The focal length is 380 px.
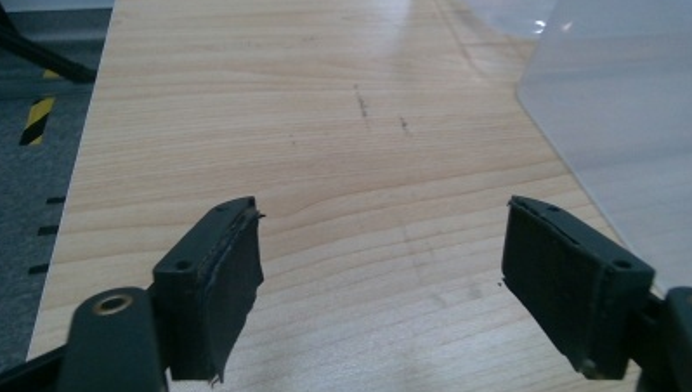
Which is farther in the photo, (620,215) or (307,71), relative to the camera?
(307,71)

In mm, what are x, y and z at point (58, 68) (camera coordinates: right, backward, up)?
(-862, -1116, 381)

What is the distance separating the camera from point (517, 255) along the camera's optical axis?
0.095 m

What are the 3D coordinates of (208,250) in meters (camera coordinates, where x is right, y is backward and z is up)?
(-0.027, -0.072, -0.011)

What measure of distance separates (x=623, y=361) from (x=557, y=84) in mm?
171

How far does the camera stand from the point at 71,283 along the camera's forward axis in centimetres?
14.4

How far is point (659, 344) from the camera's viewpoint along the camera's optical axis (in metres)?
0.062

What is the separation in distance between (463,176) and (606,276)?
0.128 meters

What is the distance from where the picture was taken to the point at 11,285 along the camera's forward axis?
2.486 ft

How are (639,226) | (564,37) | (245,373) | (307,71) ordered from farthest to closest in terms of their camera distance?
(307,71) > (564,37) > (639,226) > (245,373)

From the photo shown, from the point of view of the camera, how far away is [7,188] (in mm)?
897

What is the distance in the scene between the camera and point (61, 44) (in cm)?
122.7

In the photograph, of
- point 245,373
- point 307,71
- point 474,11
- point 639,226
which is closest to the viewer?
point 245,373

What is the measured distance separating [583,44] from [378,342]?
0.559 ft

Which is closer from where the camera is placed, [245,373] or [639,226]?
[245,373]

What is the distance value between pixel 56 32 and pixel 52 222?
0.756 meters

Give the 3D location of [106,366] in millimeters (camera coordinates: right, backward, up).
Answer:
(-33, -51, -23)

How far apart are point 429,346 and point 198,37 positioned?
23.6 centimetres

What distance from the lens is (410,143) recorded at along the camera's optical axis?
8.04 inches

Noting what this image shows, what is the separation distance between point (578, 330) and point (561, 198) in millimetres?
131

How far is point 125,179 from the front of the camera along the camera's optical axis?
17.6 cm

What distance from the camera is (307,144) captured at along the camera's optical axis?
7.79 inches

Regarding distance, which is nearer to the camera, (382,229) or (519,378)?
(519,378)
